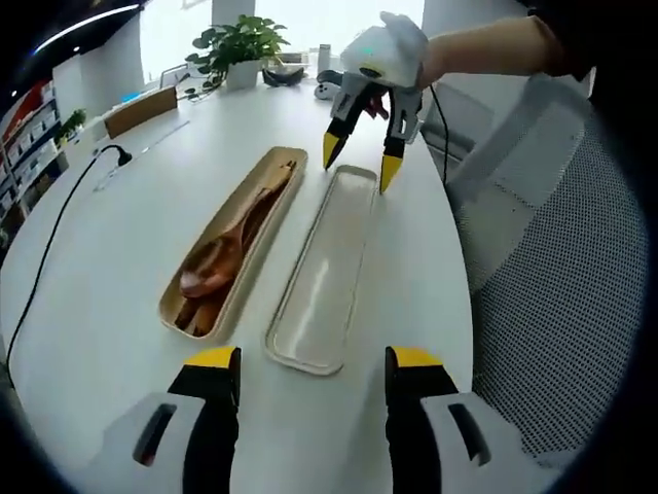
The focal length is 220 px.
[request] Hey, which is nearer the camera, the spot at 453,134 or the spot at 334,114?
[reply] spot at 334,114
